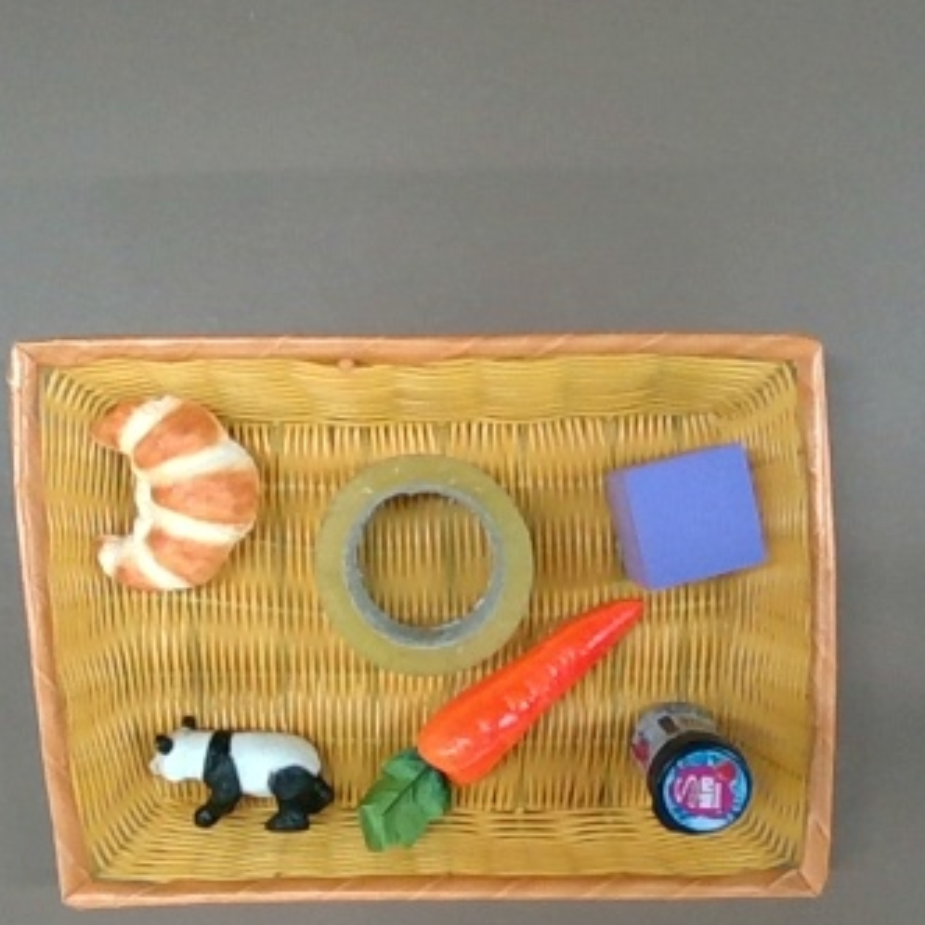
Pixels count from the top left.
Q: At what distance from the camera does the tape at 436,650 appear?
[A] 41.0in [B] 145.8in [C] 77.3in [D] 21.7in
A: D
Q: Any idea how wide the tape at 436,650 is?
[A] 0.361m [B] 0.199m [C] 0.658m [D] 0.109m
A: D
